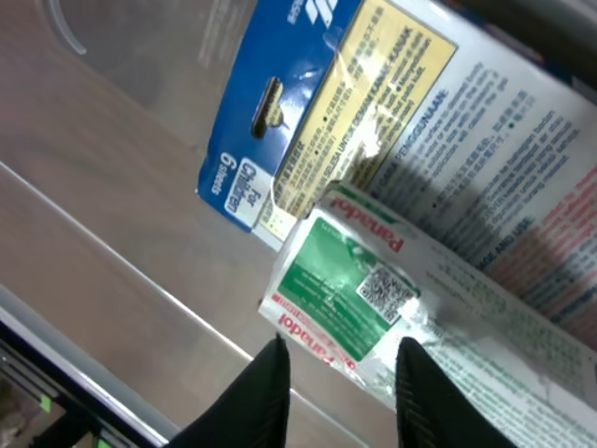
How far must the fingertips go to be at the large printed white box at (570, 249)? 6.9 centimeters from the fingertips.
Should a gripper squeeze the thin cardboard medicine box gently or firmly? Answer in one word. Gently
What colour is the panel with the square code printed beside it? Green
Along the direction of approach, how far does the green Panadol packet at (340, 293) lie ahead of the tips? Still 2.2 centimeters.
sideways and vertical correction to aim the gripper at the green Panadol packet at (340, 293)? That's 0.1 centimeters to the left and 0.7 centimeters up.
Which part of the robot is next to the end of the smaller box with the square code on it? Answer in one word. Gripper
